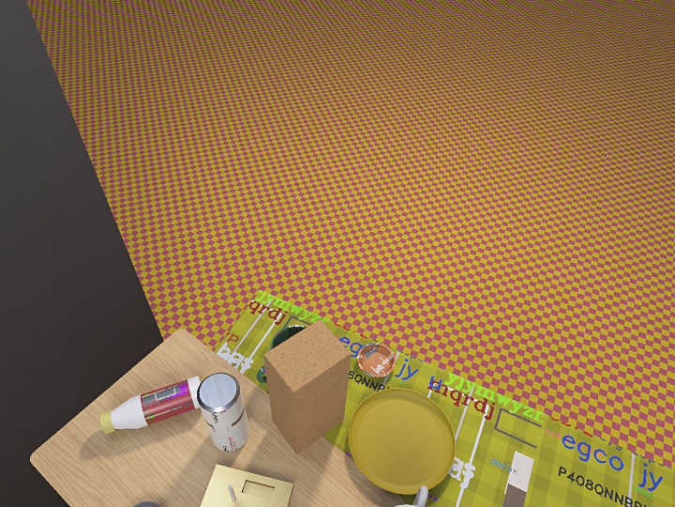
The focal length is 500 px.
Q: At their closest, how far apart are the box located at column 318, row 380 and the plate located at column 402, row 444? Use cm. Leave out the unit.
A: 1.1
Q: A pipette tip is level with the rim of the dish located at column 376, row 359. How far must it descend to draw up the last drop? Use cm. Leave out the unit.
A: 0.9
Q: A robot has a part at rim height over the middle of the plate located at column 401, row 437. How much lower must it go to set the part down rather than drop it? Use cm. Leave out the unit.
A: 1.2
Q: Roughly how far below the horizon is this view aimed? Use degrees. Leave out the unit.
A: 48
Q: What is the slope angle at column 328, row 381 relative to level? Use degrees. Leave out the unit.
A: 90
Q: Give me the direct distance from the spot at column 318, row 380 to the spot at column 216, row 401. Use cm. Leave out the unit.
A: 13.1
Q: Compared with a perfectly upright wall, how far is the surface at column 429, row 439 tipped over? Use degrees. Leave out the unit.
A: 90
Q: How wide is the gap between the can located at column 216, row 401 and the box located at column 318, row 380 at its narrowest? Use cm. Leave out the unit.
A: 3.4
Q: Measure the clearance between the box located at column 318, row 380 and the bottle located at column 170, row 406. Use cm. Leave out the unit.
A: 9.8
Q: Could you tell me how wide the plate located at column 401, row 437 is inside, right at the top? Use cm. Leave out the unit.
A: 14.9
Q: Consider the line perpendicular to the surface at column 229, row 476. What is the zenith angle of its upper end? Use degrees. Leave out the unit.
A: 0
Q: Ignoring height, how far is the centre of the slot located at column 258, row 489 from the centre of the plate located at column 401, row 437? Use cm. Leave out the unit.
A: 20.7
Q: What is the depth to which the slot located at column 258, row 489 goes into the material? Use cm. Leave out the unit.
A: 0.8
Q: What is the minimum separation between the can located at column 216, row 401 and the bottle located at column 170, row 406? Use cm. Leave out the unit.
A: 2.6
